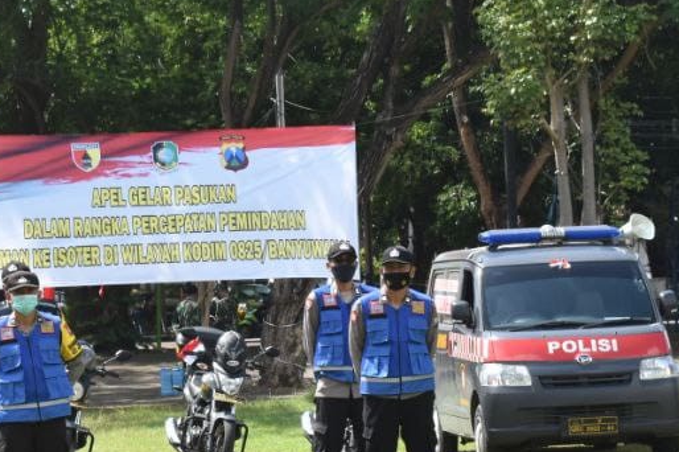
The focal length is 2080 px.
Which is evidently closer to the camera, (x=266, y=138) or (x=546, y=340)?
(x=546, y=340)

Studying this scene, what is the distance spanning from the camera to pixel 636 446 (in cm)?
2050

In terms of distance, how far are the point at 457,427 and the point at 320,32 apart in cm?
1657

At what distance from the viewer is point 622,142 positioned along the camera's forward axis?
37.8 metres

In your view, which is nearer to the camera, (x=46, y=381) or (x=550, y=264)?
(x=46, y=381)

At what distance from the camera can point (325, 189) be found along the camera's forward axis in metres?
27.8

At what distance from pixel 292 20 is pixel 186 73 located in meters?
6.83

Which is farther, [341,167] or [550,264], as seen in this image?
[341,167]

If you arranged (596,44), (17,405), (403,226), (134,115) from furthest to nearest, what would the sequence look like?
(403,226)
(134,115)
(596,44)
(17,405)

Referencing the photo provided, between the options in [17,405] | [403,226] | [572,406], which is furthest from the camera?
[403,226]

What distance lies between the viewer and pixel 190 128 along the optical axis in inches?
1478

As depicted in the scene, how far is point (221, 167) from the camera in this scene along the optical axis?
2761 cm

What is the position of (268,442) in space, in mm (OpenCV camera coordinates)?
(-768, 2348, 22500)

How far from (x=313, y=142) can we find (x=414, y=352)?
47.6 feet

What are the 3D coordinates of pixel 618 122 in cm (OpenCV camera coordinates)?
(504, -187, 3748)

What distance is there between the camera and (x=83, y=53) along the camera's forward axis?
122 ft

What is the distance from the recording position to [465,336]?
1915 cm

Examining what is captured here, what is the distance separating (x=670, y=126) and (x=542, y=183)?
282 centimetres

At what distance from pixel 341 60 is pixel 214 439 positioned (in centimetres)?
2195

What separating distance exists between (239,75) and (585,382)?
17363 millimetres

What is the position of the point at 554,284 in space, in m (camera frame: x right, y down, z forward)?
(1.97, 0.54, 19.05)

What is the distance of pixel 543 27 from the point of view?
87.8ft

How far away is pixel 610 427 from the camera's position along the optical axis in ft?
60.0
